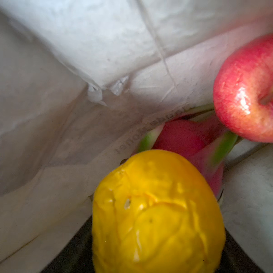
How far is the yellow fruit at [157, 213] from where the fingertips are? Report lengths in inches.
Estimated at 1.6 inches.
